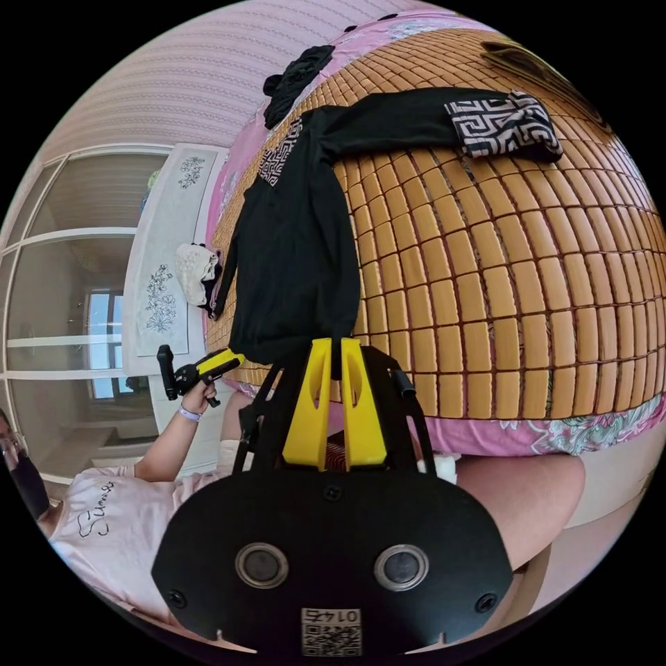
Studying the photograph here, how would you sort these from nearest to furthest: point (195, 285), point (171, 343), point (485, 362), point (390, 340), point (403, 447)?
point (403, 447), point (485, 362), point (390, 340), point (195, 285), point (171, 343)

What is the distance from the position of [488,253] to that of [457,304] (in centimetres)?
4.7

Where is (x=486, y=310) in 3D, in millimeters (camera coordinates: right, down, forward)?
(113, -22, 114)

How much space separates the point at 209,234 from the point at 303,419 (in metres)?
1.283

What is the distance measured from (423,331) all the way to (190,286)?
0.832 metres

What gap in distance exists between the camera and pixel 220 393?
44.13 inches

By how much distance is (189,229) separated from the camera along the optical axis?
2.947 feet

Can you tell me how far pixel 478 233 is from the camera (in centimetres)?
11.0

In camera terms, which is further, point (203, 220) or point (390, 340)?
point (203, 220)

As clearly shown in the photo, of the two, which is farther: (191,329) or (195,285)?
(191,329)

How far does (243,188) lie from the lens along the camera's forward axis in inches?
20.97

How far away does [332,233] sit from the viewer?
7.96 inches

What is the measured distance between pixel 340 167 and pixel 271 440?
1.044ft

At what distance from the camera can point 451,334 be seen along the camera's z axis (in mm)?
134

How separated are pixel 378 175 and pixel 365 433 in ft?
0.806

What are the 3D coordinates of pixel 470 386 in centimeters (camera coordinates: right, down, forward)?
(10.5, 3.4, 12.3)

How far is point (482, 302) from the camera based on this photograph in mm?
115

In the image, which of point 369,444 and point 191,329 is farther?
point 191,329

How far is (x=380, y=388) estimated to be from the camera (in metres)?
0.083

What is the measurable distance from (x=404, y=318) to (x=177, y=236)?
1.346m

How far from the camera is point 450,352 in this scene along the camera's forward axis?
0.442 ft

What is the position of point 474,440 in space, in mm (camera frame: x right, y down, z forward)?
(123, 86, 126)

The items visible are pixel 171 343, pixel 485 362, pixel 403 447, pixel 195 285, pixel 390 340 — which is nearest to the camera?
pixel 403 447
